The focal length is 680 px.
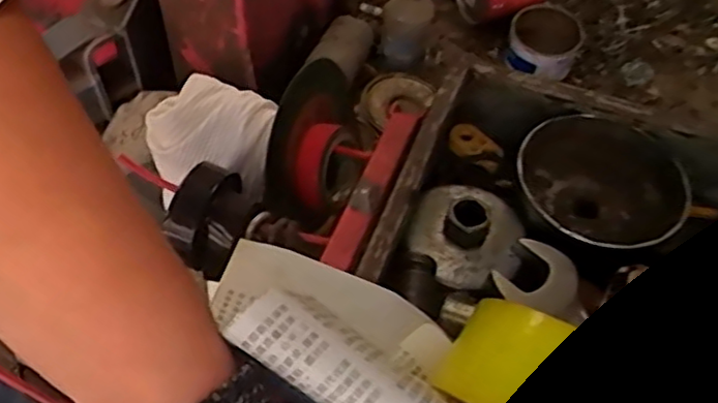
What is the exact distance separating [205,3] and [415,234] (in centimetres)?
88.7

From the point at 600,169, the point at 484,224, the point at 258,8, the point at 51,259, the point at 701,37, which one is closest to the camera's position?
the point at 51,259

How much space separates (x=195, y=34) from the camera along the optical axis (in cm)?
117.3

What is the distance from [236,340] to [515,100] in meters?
0.25

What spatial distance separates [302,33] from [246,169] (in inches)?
38.27

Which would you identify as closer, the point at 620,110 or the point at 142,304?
the point at 142,304

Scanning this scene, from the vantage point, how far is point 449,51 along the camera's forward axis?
5.003 ft

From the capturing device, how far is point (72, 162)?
201 millimetres

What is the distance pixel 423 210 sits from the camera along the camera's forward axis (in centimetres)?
36.0

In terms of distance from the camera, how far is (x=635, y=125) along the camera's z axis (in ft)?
1.23

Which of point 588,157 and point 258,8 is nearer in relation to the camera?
point 588,157

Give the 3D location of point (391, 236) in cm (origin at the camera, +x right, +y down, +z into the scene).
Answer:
(1.5, 1.6, 31.7)

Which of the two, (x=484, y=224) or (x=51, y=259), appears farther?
(x=484, y=224)

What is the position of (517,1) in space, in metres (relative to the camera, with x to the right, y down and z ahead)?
(0.345, -0.435, 1.473)

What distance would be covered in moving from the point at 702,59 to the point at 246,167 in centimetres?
134.9

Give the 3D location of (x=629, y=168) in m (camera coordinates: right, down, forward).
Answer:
(0.156, -0.019, 0.392)

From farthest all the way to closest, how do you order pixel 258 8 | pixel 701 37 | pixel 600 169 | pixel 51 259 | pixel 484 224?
pixel 701 37, pixel 258 8, pixel 600 169, pixel 484 224, pixel 51 259

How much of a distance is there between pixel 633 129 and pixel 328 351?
0.26 metres

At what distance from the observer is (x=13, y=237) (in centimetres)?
18.5

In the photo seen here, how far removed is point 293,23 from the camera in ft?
4.28

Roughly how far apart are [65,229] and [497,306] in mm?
153

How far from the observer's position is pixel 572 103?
1.239ft

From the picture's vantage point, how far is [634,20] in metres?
1.55
